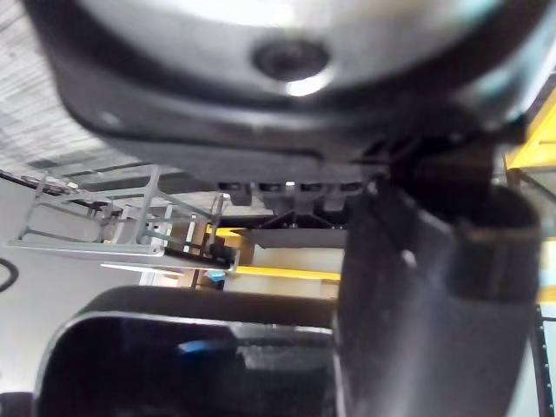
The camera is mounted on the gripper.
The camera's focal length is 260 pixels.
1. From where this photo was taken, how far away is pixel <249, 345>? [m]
approx. 0.148 metres
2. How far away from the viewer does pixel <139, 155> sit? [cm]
approx. 6.2 centimetres
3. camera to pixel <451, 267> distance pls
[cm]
approx. 4.0 centimetres
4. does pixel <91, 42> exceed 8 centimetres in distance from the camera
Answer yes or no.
no
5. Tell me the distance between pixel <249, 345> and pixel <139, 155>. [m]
approx. 0.122 metres
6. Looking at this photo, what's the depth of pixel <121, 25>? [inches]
approx. 1.5 inches
